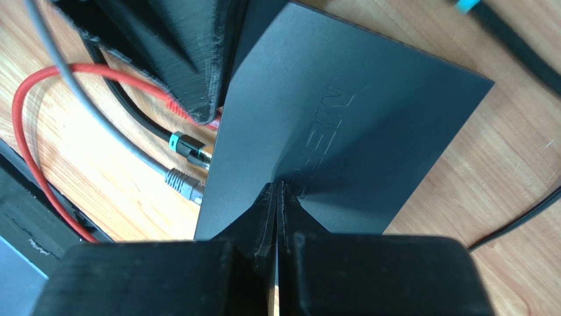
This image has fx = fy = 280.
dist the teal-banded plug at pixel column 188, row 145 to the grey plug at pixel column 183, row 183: 2.9 cm
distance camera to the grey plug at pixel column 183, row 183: 19.2 cm
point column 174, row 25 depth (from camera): 10.7 cm
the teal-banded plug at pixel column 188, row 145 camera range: 18.0 cm
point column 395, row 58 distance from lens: 10.9 cm
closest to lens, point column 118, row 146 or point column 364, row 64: point column 364, row 64
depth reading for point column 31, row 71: 21.5 cm
